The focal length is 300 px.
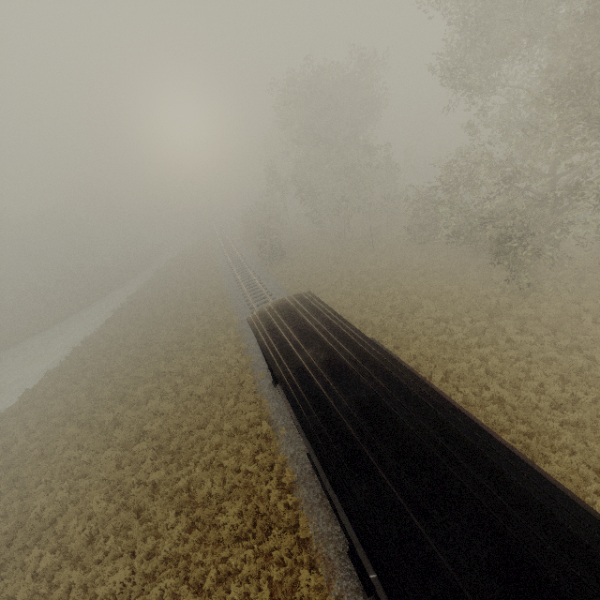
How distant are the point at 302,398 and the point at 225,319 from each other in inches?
767

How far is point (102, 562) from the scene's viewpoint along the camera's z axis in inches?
457

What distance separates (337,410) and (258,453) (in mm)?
8301

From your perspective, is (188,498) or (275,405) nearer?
(188,498)

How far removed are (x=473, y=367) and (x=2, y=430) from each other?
3195 cm

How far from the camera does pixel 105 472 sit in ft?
51.0

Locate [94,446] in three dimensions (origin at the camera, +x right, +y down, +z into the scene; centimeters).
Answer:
(-1174, 837, 1711)

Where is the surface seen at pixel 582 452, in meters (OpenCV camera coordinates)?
(9.85, 5.31, 10.45)

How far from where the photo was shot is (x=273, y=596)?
9445mm

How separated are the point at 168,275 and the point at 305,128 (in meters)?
31.6

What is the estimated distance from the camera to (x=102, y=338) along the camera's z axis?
105 feet

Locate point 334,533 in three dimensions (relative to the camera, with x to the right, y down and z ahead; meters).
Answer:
(1.14, 7.78, 9.98)

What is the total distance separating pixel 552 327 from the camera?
15.2 m

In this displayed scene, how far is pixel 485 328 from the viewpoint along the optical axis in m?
17.2

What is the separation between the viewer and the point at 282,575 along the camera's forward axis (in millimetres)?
9859

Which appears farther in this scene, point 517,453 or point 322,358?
point 322,358

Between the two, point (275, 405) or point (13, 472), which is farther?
point (13, 472)

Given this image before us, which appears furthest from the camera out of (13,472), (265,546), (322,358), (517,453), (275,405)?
(13,472)

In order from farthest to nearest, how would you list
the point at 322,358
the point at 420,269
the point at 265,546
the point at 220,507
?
the point at 420,269, the point at 220,507, the point at 265,546, the point at 322,358

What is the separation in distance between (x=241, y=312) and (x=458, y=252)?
19511mm

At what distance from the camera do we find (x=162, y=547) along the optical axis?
11.5 metres

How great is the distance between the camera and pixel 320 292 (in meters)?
26.9
